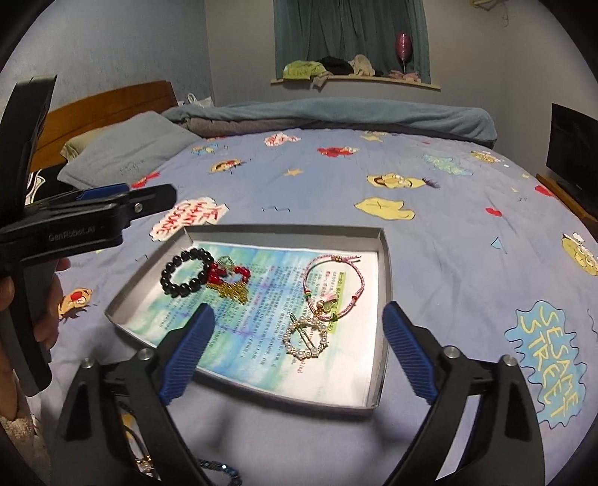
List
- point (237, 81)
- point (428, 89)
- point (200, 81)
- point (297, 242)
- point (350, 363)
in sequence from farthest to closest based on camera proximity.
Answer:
point (237, 81), point (200, 81), point (428, 89), point (297, 242), point (350, 363)

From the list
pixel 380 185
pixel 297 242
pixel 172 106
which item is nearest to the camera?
pixel 297 242

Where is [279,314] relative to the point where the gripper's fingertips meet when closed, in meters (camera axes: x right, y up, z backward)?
(-0.017, -0.032, -0.091)

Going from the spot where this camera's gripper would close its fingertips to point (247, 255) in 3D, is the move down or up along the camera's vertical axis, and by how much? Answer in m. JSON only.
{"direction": "up", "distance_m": 0.023}

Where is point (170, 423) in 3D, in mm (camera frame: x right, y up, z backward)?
(-35, -49, -42)

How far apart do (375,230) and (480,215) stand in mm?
249

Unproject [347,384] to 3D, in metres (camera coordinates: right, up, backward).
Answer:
(0.040, -0.107, -0.152)

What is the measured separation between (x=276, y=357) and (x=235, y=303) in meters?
0.08

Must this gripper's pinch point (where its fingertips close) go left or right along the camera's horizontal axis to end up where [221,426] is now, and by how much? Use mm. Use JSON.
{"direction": "left", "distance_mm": 58}

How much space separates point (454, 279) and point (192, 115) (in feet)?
4.67

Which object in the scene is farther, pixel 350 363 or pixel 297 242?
pixel 297 242

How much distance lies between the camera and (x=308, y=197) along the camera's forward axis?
419mm

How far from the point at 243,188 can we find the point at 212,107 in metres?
0.98

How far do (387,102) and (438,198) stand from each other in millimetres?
815

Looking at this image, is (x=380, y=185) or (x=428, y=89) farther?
(x=428, y=89)

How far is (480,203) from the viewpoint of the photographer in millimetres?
342

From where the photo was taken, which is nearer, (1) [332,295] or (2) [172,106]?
(1) [332,295]

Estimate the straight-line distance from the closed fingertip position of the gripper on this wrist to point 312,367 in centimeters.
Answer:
7.6

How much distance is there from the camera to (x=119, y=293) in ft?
0.73

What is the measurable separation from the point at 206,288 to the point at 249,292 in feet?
0.19

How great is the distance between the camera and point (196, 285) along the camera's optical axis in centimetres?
26.1

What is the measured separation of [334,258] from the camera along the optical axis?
0.27 meters

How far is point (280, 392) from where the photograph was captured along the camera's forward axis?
6.05 inches

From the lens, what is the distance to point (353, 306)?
0.693 feet

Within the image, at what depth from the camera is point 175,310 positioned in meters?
0.24

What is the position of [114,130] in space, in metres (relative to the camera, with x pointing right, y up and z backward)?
(-0.877, 0.555, -0.743)

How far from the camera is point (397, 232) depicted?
298 mm
